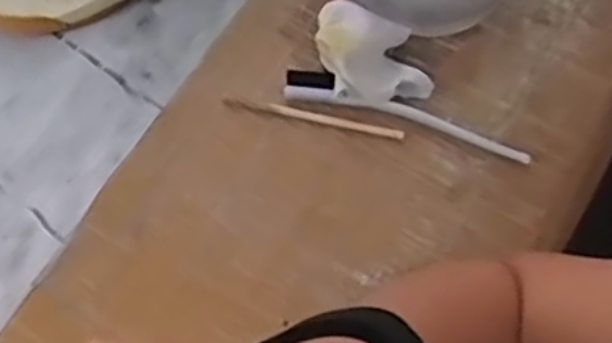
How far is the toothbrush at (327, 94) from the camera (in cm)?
55.7
